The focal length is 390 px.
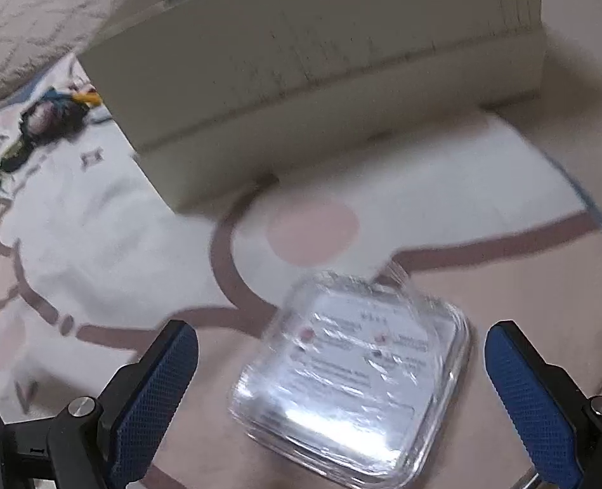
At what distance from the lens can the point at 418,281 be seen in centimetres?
15.3

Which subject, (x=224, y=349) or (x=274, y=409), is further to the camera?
(x=224, y=349)

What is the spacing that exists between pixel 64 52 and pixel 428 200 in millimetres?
798

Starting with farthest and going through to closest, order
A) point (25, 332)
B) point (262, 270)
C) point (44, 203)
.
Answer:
1. point (44, 203)
2. point (25, 332)
3. point (262, 270)

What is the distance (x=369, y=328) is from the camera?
0.485 ft

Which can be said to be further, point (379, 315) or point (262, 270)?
point (262, 270)

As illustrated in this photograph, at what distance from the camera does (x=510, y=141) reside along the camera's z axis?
0.174m

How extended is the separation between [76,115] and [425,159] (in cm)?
34.6

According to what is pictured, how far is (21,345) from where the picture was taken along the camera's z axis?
0.208 metres

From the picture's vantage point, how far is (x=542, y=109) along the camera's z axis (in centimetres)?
20.7

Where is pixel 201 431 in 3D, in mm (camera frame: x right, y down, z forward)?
(-41, 75, 141)

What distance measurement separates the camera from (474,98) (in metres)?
0.214

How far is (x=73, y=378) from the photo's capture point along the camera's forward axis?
0.588 feet

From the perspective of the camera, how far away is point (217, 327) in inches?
6.71

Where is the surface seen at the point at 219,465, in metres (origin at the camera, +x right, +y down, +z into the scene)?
(-0.033, 0.084, 0.131)

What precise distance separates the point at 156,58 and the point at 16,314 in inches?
8.04

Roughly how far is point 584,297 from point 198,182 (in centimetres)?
20.6

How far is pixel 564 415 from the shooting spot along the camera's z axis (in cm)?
6.3

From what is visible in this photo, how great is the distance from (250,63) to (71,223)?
0.616ft

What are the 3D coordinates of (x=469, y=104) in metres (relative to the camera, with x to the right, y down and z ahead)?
(0.104, -0.087, 0.216)

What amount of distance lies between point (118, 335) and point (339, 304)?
116 millimetres

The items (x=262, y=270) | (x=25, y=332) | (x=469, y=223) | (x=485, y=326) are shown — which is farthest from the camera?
(x=25, y=332)

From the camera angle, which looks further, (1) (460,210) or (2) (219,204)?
(2) (219,204)
